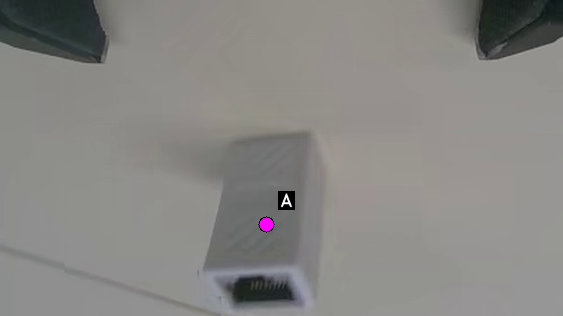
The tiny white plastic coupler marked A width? 0.8 inches.
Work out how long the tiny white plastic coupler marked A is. 1.4 inches.
